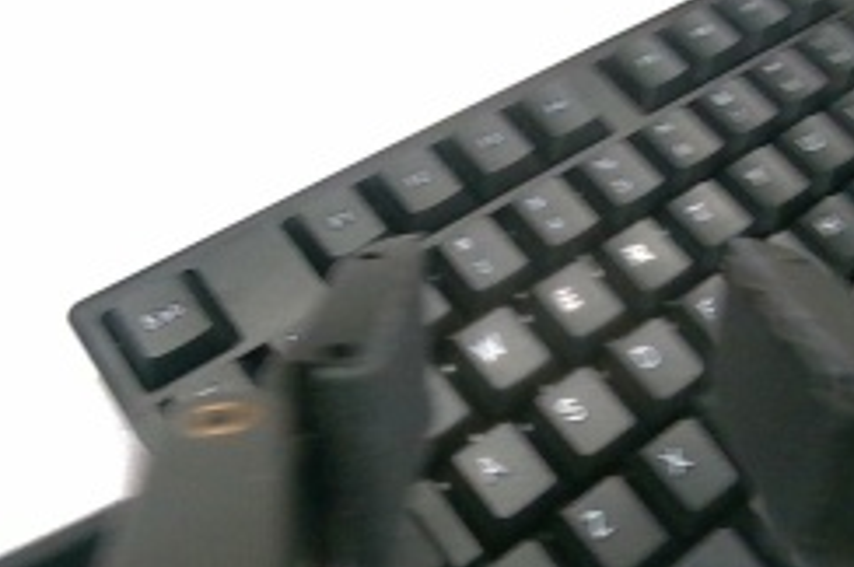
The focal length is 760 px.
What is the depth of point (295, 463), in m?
0.077
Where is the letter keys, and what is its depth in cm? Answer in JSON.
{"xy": [575, 281], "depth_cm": 15.1}
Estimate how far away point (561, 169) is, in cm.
16.5
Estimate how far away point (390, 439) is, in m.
0.085
